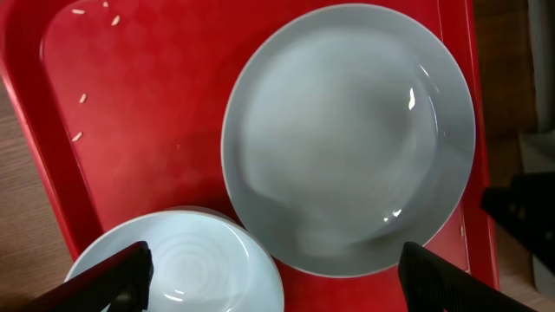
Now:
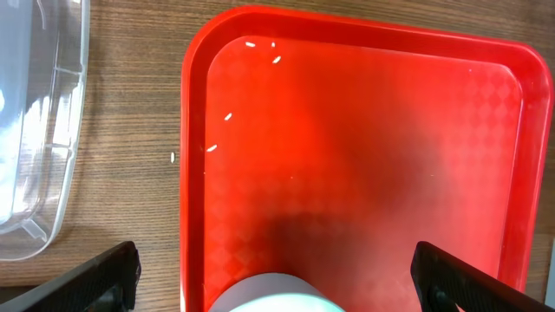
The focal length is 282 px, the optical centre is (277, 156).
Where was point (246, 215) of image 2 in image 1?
[142, 198]
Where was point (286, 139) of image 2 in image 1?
[158, 106]
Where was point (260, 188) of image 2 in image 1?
[148, 166]
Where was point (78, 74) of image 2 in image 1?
out of view
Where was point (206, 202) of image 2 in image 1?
[93, 195]
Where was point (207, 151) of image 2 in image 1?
[74, 141]
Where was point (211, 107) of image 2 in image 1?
[60, 93]
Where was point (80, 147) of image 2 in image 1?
out of view
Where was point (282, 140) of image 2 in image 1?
[154, 109]
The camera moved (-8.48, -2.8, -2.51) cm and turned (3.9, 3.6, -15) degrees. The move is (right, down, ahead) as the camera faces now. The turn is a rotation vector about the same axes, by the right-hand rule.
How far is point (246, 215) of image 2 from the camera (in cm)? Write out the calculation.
In image 1: (142, 198)
Lens distortion: small
Without the rotation = (142, 198) rotated by (-3.9, -3.6, 15) degrees = (109, 179)
Shift in x = 109 - 246 = -137 px
Pixels from centre = 109 - 277 = -168 px
Depth = (focal length × move right - pixels from centre × move ahead) / shift = (282 × (-8.48) - (-168) × (-2.51)) / (-137) = (-2391.36 - 421.68) / (-137) = -2813.04 / (-137) = 20.5 cm
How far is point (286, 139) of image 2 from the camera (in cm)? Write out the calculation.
In image 1: (158, 106)
Lens distortion: small
Without the rotation = (158, 106) rotated by (-3.9, -3.6, 15) degrees = (153, 93)
Shift in x = 153 - 286 = -133 px
Pixels from centre = 153 - 277 = -124 px
Depth = (focal length × move right - pixels from centre × move ahead) / shift = (282 × (-8.48) - (-124) × (-2.51)) / (-133) = (-2391.36 - 311.24) / (-133) = -2702.6 / (-133) = 20.3 cm
